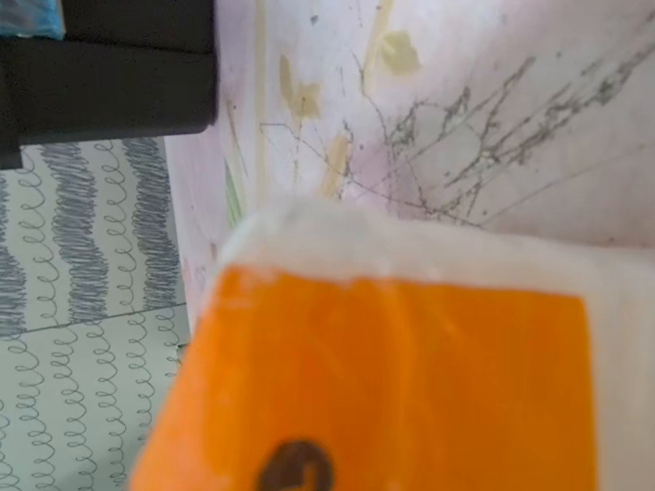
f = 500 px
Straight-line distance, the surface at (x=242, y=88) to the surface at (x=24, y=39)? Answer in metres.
0.085 metres
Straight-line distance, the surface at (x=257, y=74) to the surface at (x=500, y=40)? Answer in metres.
0.156 metres
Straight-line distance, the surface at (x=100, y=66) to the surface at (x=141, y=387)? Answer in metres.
0.333 metres
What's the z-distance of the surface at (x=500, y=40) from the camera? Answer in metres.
0.120 metres
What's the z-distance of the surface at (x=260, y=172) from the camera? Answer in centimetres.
27.1 centimetres
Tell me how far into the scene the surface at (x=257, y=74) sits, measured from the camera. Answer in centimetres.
25.6 centimetres
